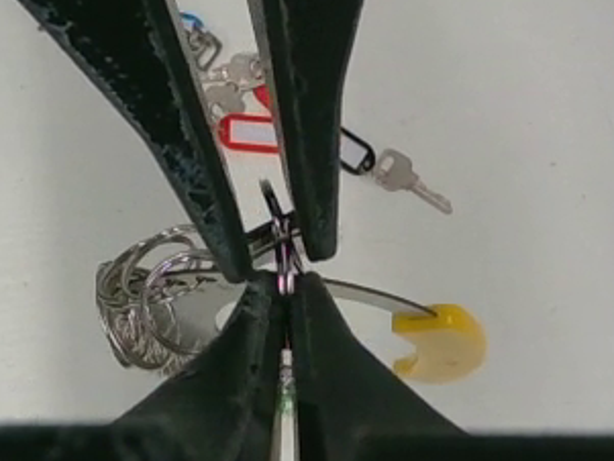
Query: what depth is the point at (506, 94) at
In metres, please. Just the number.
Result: 0.503
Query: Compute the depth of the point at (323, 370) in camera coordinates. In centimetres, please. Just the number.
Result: 9.7
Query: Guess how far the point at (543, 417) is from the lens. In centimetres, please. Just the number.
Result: 44.5
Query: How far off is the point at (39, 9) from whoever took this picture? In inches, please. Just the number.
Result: 3.5
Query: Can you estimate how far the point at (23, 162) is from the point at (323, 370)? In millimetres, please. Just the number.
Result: 372
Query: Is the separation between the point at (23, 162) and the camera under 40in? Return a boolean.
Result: true
